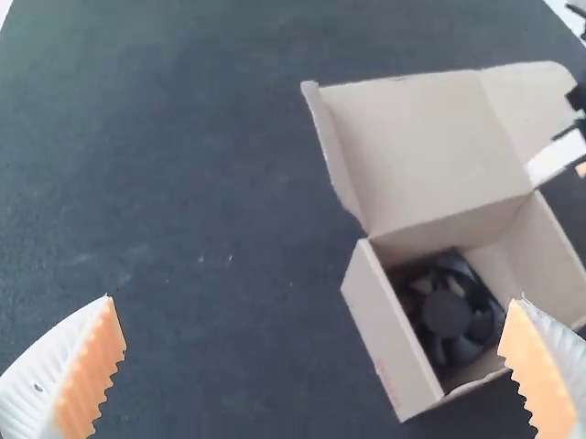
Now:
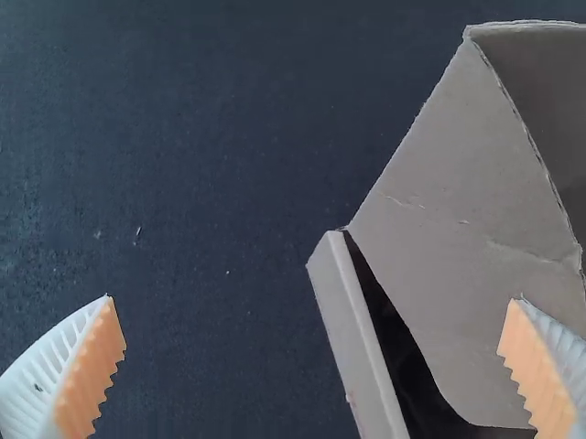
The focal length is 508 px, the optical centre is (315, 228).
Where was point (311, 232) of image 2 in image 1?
[343, 263]
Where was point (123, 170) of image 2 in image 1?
[216, 223]
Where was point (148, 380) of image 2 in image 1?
[235, 353]
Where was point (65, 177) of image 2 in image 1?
[173, 225]
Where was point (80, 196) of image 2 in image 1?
[185, 237]
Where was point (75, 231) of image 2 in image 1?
[182, 259]
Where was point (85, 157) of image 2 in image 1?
[188, 213]
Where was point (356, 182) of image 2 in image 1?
hidden
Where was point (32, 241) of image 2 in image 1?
[147, 264]
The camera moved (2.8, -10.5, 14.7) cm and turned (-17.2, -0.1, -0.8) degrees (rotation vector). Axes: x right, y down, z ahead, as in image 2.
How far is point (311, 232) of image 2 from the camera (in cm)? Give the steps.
Same point in image 1: (343, 263)
Lens distortion: small
Corrected for the turn = (343, 263) rotated by (17.2, 0.1, 0.8) degrees = (345, 109)
Shift in y = 109 − 232 = -123 px
Pixels from centre = 109 − 228 = -119 px
Depth = (focal length × move down − pixels from centre × move ahead) / shift = (508 × (-10.5) − (-119) × 14.7) / (-123) = (-5334 − (-1749.3)) / (-123) = -3584.7 / (-123) = 29.1 cm
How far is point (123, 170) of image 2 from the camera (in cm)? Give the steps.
Same point in image 1: (216, 223)
Lens distortion: too large to triangulate
Depth ≈ 28.4 cm
